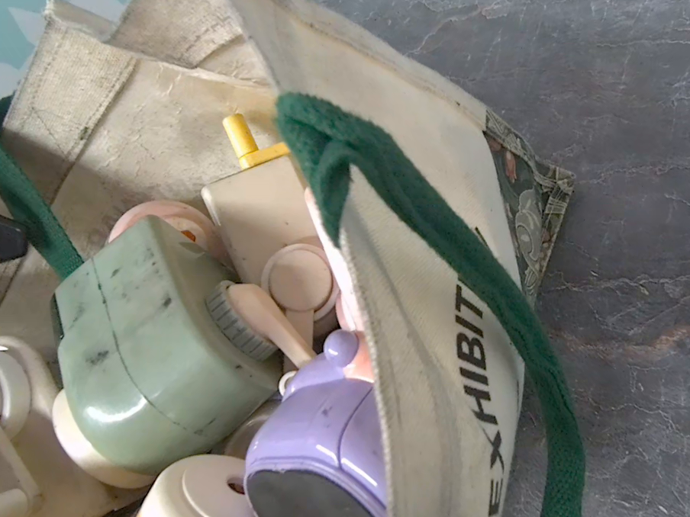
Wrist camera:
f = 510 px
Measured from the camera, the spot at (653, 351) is 0.242 m away.
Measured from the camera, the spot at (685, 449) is 0.215 m away.
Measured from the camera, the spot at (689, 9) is 0.306 m away.
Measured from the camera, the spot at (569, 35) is 0.362 m away.
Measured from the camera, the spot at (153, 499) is 0.176 m away.
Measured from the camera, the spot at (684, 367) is 0.229 m away.
